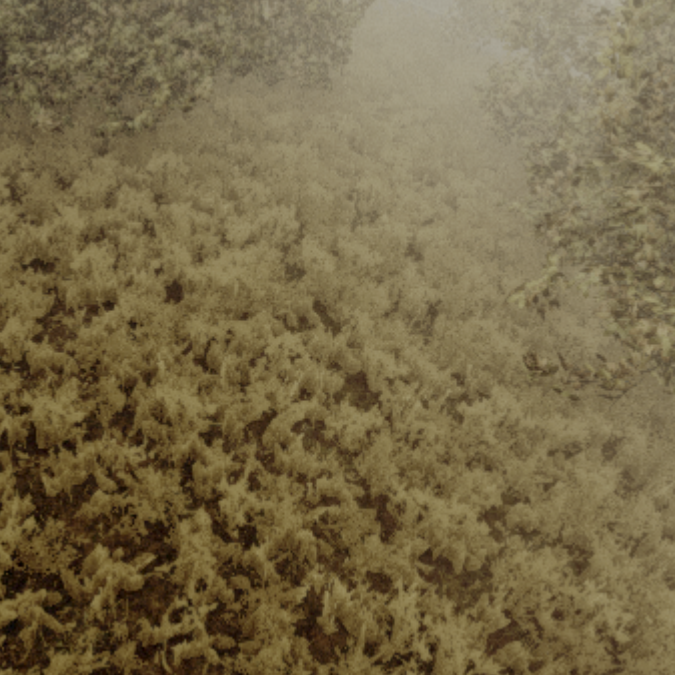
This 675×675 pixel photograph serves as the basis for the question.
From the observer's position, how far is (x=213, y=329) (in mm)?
6750

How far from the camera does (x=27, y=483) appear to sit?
18.3ft

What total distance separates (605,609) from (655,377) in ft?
11.4

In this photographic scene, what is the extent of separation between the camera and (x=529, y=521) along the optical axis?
22.2 feet

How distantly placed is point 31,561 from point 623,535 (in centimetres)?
567

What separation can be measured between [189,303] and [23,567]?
11.2 ft

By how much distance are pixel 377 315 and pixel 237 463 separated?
2.91 meters

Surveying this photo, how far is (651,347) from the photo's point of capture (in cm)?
629

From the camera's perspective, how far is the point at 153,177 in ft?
31.2

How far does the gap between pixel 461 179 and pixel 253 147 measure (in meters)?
4.27

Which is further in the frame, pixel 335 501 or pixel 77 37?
pixel 77 37

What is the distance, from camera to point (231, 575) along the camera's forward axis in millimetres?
5579

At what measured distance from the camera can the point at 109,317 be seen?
22.7 feet

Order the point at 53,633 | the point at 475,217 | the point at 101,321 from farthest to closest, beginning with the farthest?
the point at 475,217
the point at 101,321
the point at 53,633

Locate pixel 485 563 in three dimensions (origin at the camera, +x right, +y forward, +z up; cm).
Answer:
(136, 643, -206)

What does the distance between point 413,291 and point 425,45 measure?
40.9 ft

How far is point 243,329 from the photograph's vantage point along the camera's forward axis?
6.91 metres

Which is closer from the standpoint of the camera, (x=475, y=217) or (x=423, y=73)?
(x=475, y=217)

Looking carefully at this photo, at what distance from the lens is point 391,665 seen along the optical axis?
5.48 meters

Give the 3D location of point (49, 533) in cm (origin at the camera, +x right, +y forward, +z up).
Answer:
(-224, 505, -148)

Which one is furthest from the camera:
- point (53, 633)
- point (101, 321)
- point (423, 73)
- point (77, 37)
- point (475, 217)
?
point (423, 73)

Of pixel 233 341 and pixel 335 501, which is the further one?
pixel 233 341

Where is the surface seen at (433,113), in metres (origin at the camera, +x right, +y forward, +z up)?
(2.11, 13.87, 5.04)
